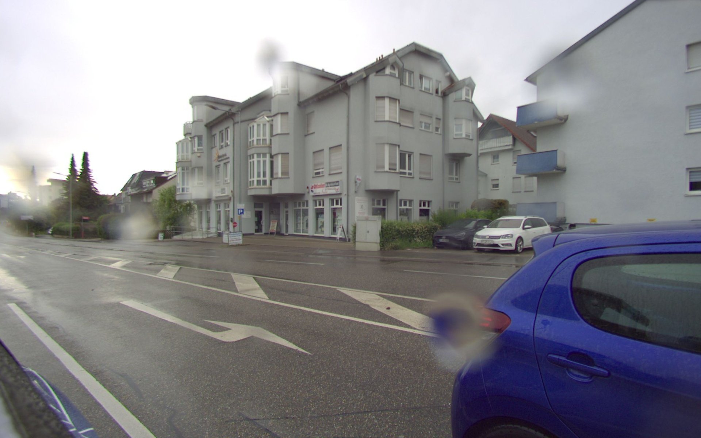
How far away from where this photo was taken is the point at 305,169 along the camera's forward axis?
2610 cm

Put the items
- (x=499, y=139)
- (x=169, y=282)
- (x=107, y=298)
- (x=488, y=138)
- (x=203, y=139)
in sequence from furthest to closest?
(x=488, y=138), (x=499, y=139), (x=203, y=139), (x=169, y=282), (x=107, y=298)

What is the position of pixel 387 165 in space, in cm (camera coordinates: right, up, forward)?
(261, 308, 2228)

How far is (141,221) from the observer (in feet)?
151

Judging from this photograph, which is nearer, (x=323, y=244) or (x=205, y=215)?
(x=323, y=244)

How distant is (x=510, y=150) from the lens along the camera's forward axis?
1509 inches

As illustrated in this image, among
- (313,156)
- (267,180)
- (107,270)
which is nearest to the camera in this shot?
(107,270)

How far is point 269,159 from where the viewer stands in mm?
27180

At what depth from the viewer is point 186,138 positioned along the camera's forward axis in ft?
116

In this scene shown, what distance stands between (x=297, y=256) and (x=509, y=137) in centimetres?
3048

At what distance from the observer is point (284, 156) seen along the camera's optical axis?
2569 centimetres

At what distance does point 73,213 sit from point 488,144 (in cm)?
8471

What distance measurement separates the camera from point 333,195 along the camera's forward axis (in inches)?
918

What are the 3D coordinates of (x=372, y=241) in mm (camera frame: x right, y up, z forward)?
(1230, -1015, 16262)

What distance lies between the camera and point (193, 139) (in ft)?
109

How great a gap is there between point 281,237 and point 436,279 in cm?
2041

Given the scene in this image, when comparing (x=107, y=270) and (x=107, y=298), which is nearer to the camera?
(x=107, y=298)

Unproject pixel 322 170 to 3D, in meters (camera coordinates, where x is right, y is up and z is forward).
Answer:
(-1.55, 3.12, 24.65)

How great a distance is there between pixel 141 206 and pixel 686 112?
60.3m

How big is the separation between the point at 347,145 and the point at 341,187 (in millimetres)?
2495

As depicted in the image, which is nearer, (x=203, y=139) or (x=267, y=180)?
(x=267, y=180)

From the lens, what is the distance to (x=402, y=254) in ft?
54.4

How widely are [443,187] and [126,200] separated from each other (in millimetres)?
72784
